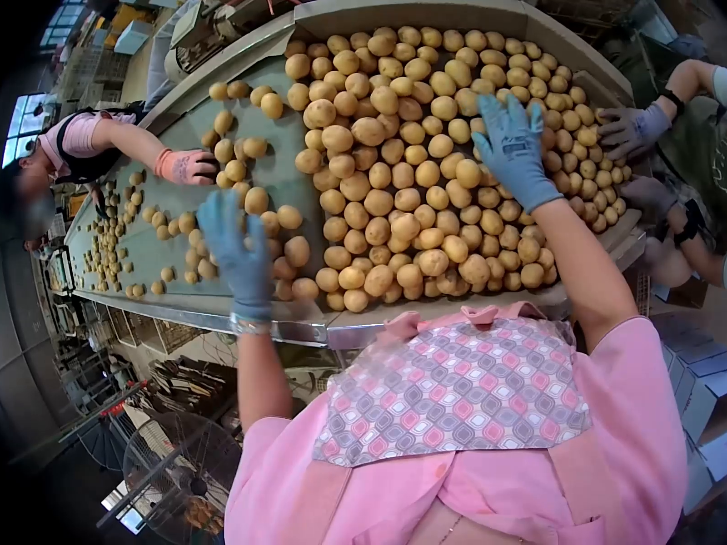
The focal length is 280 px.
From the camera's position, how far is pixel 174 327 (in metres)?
1.187

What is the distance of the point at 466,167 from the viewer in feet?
1.274

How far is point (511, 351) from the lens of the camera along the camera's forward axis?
0.230 m

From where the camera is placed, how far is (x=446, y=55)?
0.366 meters

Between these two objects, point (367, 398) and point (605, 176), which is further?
point (605, 176)

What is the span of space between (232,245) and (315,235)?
5.96 inches

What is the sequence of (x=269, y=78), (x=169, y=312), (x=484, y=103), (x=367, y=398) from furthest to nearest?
1. (x=169, y=312)
2. (x=269, y=78)
3. (x=484, y=103)
4. (x=367, y=398)

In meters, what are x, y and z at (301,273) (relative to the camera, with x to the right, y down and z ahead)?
(-0.107, 0.001, 0.474)

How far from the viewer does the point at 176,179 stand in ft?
1.517

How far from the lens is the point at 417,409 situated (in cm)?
22.0

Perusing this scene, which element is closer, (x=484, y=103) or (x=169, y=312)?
(x=484, y=103)

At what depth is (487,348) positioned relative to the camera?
25.0cm

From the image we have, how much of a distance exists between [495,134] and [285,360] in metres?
0.990

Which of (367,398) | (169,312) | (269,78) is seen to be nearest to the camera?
(367,398)

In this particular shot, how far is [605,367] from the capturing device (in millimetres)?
185

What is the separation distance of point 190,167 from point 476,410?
597 mm

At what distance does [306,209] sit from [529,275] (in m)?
0.399

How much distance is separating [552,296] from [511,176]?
23.7 centimetres

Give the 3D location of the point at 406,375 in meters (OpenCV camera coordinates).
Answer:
(0.041, 0.100, 0.256)

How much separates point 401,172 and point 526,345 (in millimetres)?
319

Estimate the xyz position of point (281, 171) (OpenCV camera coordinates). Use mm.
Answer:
(-144, -175, 448)

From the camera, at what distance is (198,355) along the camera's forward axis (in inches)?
88.63
